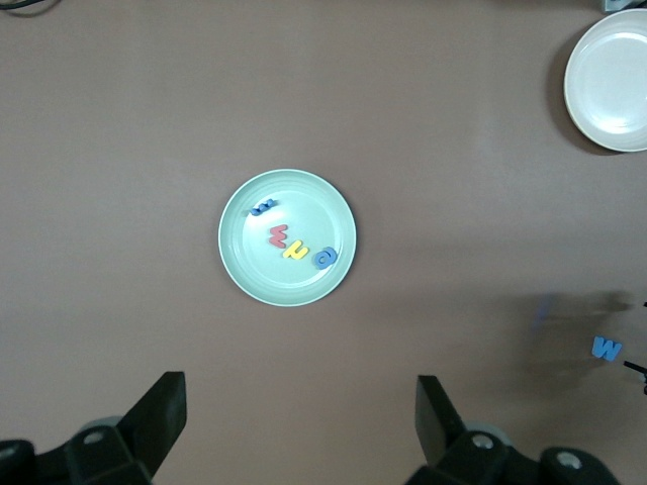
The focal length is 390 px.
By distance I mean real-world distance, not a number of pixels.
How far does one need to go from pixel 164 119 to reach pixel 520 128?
534mm

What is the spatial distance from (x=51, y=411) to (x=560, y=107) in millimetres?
915

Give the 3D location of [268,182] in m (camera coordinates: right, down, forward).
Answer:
(-0.085, -0.094, 0.573)

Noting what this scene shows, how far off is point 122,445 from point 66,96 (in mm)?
642

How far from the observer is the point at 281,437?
0.617 m

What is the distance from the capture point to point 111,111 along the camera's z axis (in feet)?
1.899

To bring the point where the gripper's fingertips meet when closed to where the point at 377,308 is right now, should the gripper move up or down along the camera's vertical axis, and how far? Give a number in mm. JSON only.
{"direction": "down", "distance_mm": 33}

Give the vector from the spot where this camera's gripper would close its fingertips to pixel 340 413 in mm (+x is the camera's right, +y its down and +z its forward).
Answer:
(32, 201, 451)

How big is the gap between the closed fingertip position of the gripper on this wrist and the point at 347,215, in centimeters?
42.3

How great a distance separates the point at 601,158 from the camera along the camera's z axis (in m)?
0.592

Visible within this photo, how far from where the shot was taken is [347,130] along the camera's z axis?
0.585 metres

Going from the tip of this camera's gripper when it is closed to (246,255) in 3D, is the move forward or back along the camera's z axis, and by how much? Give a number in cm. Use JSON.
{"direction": "forward", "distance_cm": 42.2}

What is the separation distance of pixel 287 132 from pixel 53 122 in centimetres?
35.0

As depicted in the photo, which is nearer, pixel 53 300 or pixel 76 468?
pixel 76 468

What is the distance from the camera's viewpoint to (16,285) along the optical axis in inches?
23.40

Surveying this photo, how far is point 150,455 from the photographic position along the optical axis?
120 mm

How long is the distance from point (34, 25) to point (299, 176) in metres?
0.446

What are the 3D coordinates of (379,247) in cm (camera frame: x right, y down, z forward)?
(8.0, 0.0, 59.7)

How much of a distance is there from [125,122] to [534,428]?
0.792 m

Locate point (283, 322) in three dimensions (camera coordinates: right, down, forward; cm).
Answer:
(-6.6, 11.7, 60.4)

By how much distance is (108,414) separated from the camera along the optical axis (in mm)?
611

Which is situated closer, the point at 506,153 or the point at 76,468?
the point at 76,468

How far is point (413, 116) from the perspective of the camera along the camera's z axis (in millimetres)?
584

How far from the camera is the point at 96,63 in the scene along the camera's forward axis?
1.884 ft
